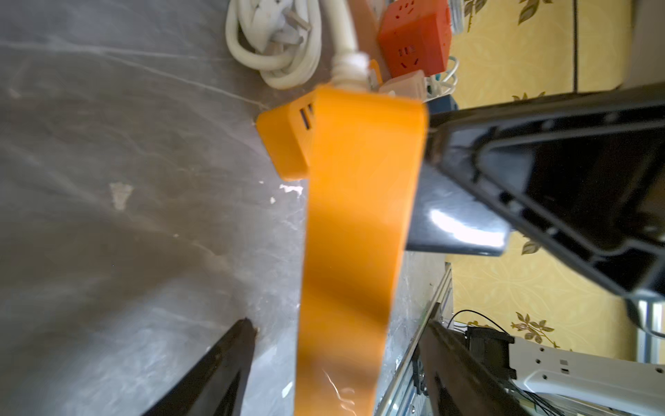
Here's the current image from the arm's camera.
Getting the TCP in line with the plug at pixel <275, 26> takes 31mm left and 109mm up.
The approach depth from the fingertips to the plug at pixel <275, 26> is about 84mm.
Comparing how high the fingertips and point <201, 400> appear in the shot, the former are higher.
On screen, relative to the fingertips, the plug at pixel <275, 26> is higher.
